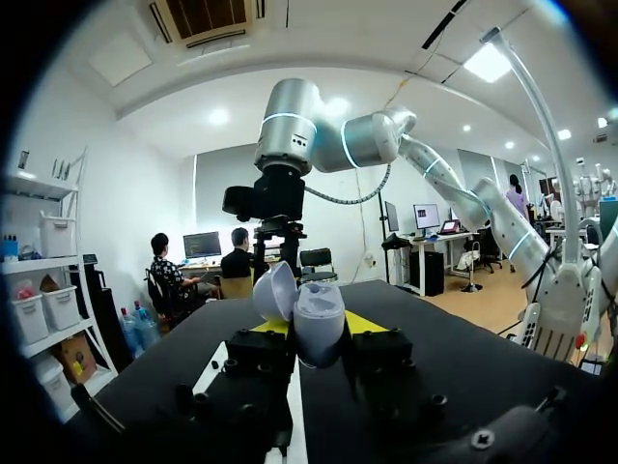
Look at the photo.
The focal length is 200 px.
From the lens, the case seen at x=317, y=324 is about 0.09 m away.
The surface at x=314, y=265 is farther from the camera than the surface at x=286, y=184 by 1.81 m.
The scene depth at the surface at x=297, y=234 is 0.26 m.
The camera is separated from the surface at x=290, y=65 by 1.36 m.
Seen from the camera, the surface at x=349, y=82 lies at a depth of 1.68 m.
distance from the surface at x=286, y=184 to the case seen at x=317, y=324 is roughly 0.23 m
The surface at x=297, y=234 and the surface at x=418, y=271 sit about 2.58 m from each other.
Looking at the surface at x=418, y=271 and the surface at x=316, y=185, what sits nearer the lens is the surface at x=418, y=271.
